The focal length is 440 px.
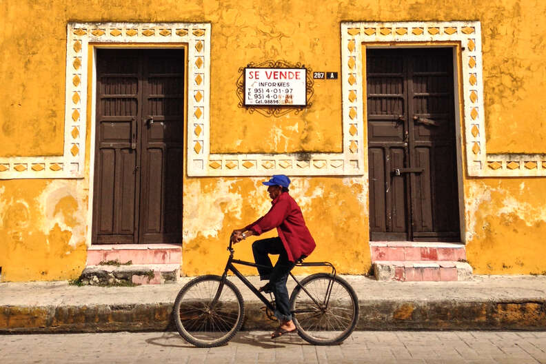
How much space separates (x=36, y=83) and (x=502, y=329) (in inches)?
278

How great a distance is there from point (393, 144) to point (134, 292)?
4.31m

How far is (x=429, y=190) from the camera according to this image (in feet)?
22.4

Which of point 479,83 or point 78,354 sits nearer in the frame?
point 78,354

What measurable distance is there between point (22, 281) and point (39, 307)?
157 centimetres

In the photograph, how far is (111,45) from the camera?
6.70 m

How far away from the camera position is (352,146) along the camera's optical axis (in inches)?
257

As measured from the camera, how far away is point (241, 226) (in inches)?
253

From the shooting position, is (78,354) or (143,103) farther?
(143,103)

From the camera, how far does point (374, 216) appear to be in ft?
22.3

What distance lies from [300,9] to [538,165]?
423cm

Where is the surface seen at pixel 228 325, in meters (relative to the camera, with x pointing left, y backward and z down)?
(0.46, -4.57, 1.49)

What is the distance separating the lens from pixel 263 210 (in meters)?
6.46

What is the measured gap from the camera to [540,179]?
6.49m

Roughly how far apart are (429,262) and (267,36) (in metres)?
4.09

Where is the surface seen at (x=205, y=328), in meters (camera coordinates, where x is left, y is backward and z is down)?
(0.71, -4.64, 1.54)

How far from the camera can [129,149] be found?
6.84 m

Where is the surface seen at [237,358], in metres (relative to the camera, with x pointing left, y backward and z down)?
(0.33, -4.07, 1.62)

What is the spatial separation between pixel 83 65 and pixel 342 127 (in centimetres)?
400

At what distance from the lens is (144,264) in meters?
6.36
